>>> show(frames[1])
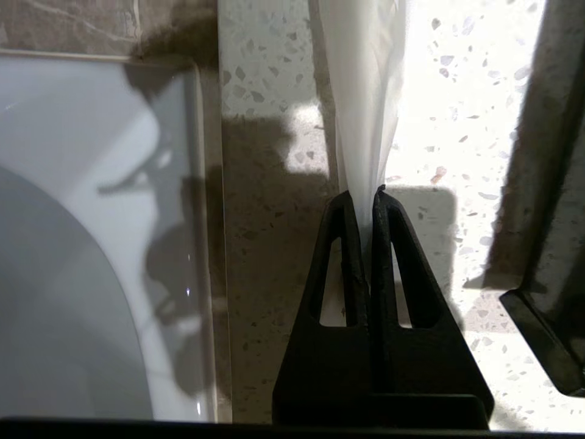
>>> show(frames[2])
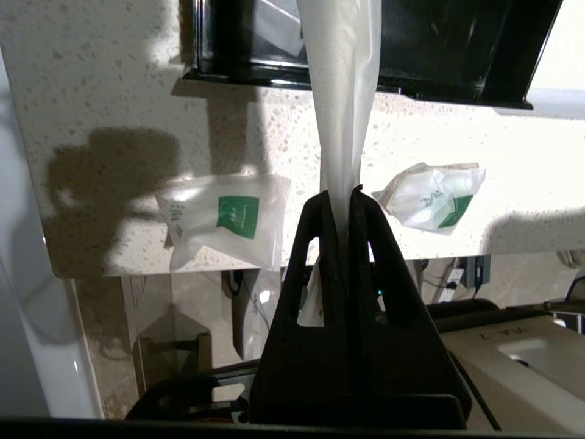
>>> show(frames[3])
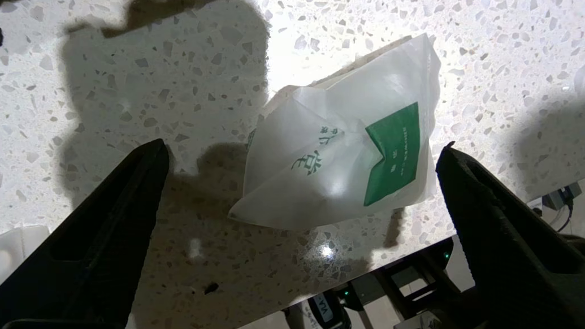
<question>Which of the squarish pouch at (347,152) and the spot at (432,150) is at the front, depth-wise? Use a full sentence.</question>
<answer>Of the squarish pouch at (347,152) and the spot at (432,150), the shallower in depth is the squarish pouch at (347,152).</answer>
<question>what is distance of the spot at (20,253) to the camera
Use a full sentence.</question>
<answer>The camera sees the spot at (20,253) at a depth of 12.9 cm.</answer>
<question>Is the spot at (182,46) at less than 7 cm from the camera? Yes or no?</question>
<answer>No.</answer>
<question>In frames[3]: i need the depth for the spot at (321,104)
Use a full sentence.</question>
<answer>Seen from the camera, the spot at (321,104) lies at a depth of 12.3 cm.</answer>
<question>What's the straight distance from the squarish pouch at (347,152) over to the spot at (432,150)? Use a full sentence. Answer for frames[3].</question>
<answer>The 3D distance between the squarish pouch at (347,152) and the spot at (432,150) comes to 5.7 cm.</answer>
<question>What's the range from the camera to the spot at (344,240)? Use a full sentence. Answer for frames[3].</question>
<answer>Along the camera's viewing axis, the spot at (344,240) is 16.1 cm out.</answer>
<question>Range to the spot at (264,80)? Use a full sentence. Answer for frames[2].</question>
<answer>Seen from the camera, the spot at (264,80) lies at a depth of 22.5 cm.</answer>
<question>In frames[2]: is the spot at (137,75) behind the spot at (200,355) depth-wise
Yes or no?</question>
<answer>No.</answer>
